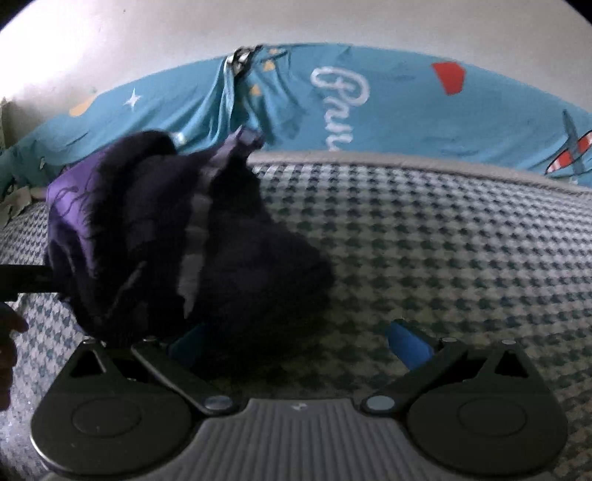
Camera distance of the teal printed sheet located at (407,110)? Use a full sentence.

Along the camera's viewing axis, the teal printed sheet located at (407,110) is 34.1 cm out.

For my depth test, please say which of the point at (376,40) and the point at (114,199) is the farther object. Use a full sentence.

Out of the point at (376,40) and the point at (114,199), the one further from the camera is the point at (376,40).

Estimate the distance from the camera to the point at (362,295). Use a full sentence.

The camera is separated from the point at (362,295) by 22.3 cm.

